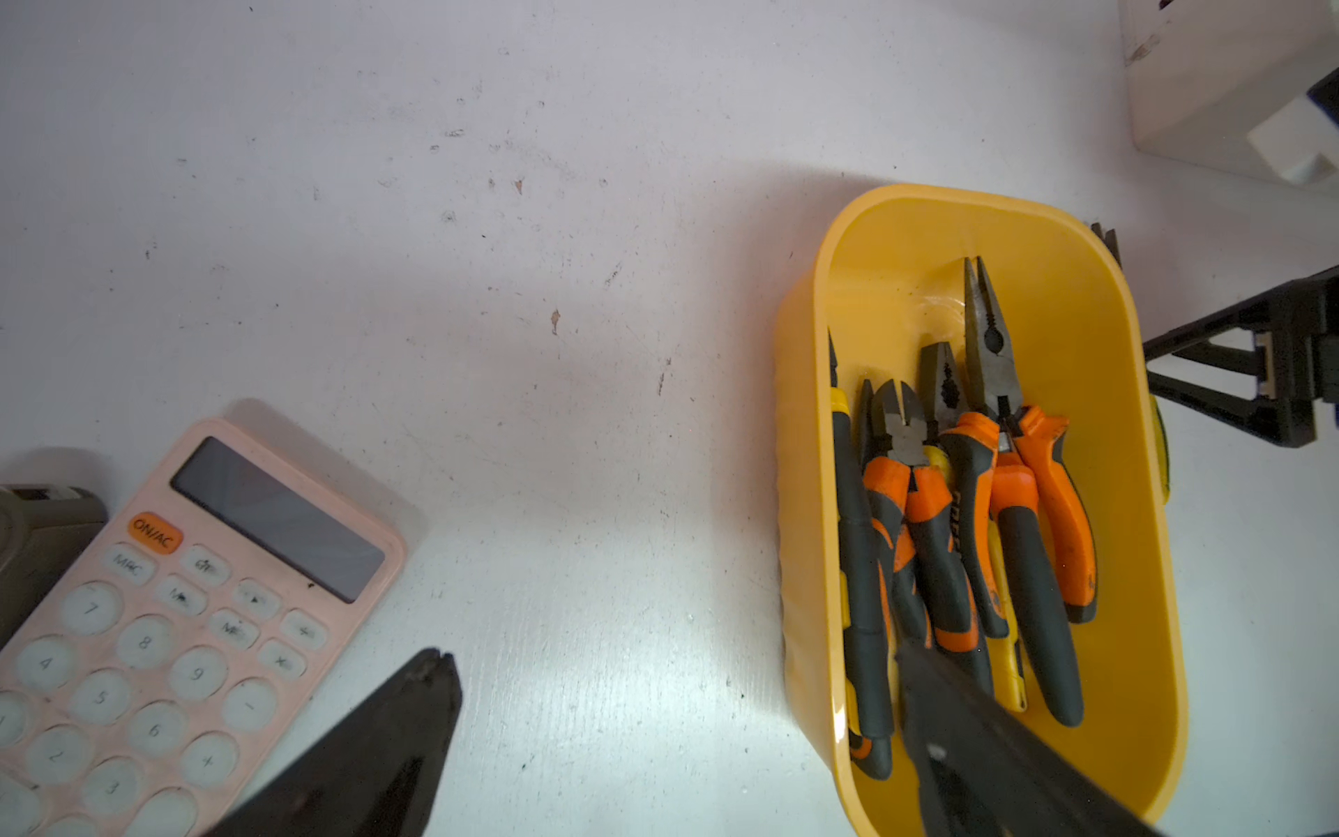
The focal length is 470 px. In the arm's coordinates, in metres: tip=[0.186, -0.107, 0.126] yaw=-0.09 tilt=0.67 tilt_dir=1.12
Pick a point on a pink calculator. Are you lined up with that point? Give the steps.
Pink calculator: pixel (164, 664)
Where the gripper would land if lowered straight down: (599, 574)
Gap right in the picture ~ -0.150 m
Gap up in the picture ~ -0.020 m
Picture right, in the arm's axes = (cos(yaw), sin(yaw)) = (cos(-0.09), sin(-0.09)) = (0.996, -0.090)
Picture up, in the arm's axes = (-sin(yaw), cos(yaw)) = (0.090, 0.996)
Move = gap right * picture right + gap up * picture up = -0.150 * (0.996, -0.090) + (-0.020) * (0.090, 0.996) = (-0.151, -0.006) m
Goal = tip + move = (0.186, -0.107) + (-0.151, -0.006) = (0.035, -0.113) m
Distance to move = sqrt((-0.151)**2 + (-0.006)**2) = 0.151 m
Lined up (within 0.02 m)? 0.151 >= 0.02, so no
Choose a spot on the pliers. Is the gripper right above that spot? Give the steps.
Pliers: pixel (1029, 472)
Where the gripper would land if lowered straight down: (599, 574)
Gap right in the picture ~ 0.192 m
Gap up in the picture ~ 0.041 m
Picture right, in the arm's axes = (cos(yaw), sin(yaw)) = (cos(-0.09), sin(-0.09)) = (0.996, -0.090)
Picture up, in the arm's axes = (-sin(yaw), cos(yaw)) = (0.090, 0.996)
Move = gap right * picture right + gap up * picture up = 0.192 * (0.996, -0.090) + 0.041 * (0.090, 0.996) = (0.195, 0.024) m
Goal = tip + move = (0.186, -0.107) + (0.195, 0.024) = (0.381, -0.083) m
Distance to move = sqrt(0.195**2 + 0.024**2) = 0.196 m
Lined up (within 0.02 m)? 0.196 >= 0.02, so no
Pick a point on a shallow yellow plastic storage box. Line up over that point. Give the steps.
Shallow yellow plastic storage box: pixel (881, 291)
Where the gripper would land if lowered straight down: (599, 574)
Gap right in the picture ~ 0.148 m
Gap up in the picture ~ 0.133 m
Picture right, in the arm's axes = (cos(yaw), sin(yaw)) = (cos(-0.09), sin(-0.09)) = (0.996, -0.090)
Picture up, in the arm's axes = (-sin(yaw), cos(yaw)) = (0.090, 0.996)
Move = gap right * picture right + gap up * picture up = 0.148 * (0.996, -0.090) + 0.133 * (0.090, 0.996) = (0.159, 0.119) m
Goal = tip + move = (0.186, -0.107) + (0.159, 0.119) = (0.345, 0.012) m
Distance to move = sqrt(0.159**2 + 0.119**2) = 0.199 m
Lined up already (within 0.02 m)? 0.199 >= 0.02, so no
